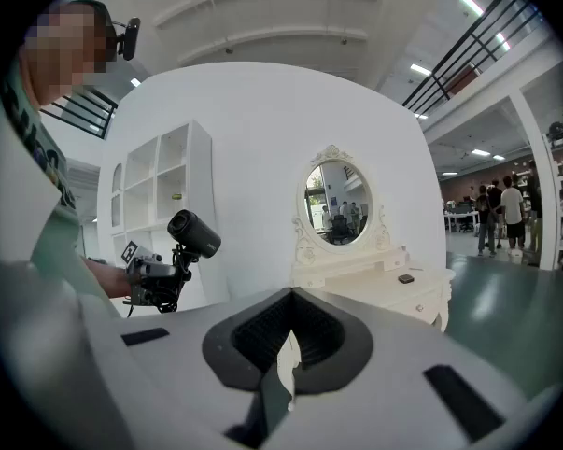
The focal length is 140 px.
Nearer to camera: point (288,119), or the dryer located at (193,232)?
1: point (288,119)
2: the dryer located at (193,232)
Answer: 2
how far away is point (225,171) from the camera in this shot
1: 193.4 centimetres
2: 276.3 centimetres
3: 135.4 centimetres
4: 94.8 centimetres
Answer: 4
How far away from the viewer does point (219,169) sit?
1: 41.6 centimetres
2: 95.3 centimetres
3: 63.0 centimetres
Answer: 2
what is distance of point (386,256) to the camera
1: 185.9 centimetres
2: 119.1 centimetres
3: 76.4 centimetres
4: 290.0 centimetres
Answer: 3
Is point (379,128) at less than 200 centimetres from the camera?
1: Yes
2: No
Answer: 1
If I'm looking through this camera, how far away is point (392,224)?
1: 82.6 centimetres
2: 48.2 centimetres
Answer: 1
Find out if point (371,277) is farther than 40 centimetres from the camera
1: Yes
2: No
Answer: 1
